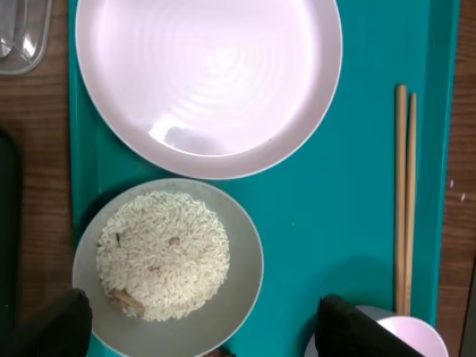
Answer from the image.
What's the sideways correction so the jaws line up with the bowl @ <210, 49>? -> Roughly 0.4 cm to the right.
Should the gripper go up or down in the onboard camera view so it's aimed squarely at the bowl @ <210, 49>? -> Nudge it up.
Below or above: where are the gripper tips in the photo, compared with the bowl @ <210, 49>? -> In the photo, the gripper tips are below the bowl @ <210, 49>.
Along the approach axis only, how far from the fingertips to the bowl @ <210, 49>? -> Around 21.0 cm to go.
